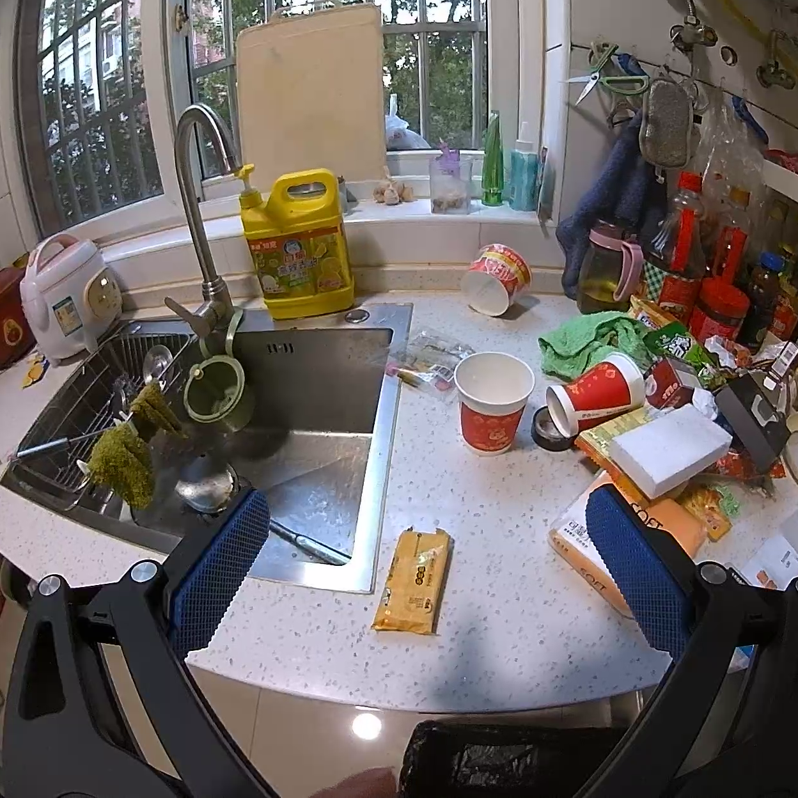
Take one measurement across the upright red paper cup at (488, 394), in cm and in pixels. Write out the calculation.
Actual size ≈ 9.4 cm
Opposite edges: (469, 445), (504, 353)
Size in the image = √((504 − 469)² + (445 − 353)²) = 98 px
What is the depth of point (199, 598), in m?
0.066
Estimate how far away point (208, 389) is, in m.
0.583
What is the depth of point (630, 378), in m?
0.329
